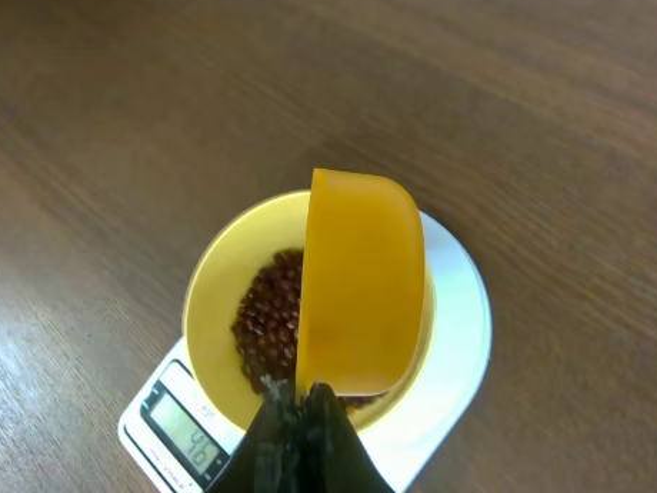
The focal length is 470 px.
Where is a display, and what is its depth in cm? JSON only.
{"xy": [199, 449], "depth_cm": 26.5}
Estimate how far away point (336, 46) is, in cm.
38.0
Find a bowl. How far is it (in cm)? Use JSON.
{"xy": [264, 230], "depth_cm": 25.1}
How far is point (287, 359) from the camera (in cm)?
24.1
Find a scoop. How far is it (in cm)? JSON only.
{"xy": [363, 269], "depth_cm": 11.1}
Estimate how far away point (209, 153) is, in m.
0.37
